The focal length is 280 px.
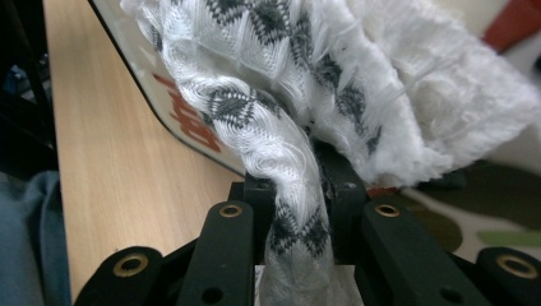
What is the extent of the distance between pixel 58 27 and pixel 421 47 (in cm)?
39.0

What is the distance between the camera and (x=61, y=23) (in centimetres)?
31.5

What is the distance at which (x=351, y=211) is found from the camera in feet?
0.253

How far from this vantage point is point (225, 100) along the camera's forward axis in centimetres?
7.8

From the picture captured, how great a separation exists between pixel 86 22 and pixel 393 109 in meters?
0.357

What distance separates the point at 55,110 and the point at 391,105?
12.10 inches

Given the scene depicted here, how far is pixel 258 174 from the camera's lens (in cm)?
8.1

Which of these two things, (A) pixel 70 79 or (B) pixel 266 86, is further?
(A) pixel 70 79

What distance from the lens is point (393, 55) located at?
2.74 inches

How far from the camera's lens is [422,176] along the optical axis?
0.071 metres

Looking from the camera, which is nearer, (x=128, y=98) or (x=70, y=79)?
(x=128, y=98)

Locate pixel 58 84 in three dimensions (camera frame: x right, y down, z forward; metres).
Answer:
(-0.213, -0.069, 0.277)

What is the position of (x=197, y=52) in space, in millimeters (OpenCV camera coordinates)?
(-21, -29, 79)

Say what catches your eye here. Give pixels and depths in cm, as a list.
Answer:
- board (185, 120): 17.4 cm
- cloth (356, 82): 7.3 cm

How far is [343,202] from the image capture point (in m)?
0.076

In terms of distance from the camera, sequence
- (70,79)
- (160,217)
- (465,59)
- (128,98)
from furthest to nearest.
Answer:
(70,79)
(128,98)
(160,217)
(465,59)

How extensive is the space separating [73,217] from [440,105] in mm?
251

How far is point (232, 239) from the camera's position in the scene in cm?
6.0
